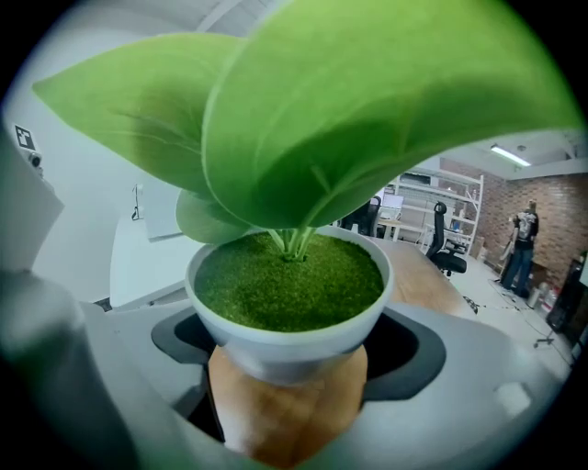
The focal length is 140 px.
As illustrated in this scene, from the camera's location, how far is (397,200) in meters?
1.92

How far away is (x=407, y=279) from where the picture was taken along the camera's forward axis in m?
0.33

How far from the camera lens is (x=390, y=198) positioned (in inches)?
79.53

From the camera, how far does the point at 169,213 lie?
1.357ft

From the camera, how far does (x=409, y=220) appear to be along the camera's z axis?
3.03 metres

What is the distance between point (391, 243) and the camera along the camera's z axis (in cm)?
67.4

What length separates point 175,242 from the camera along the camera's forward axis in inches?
15.38

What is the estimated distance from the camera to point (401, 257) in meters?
0.49

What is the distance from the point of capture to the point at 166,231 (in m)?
0.41
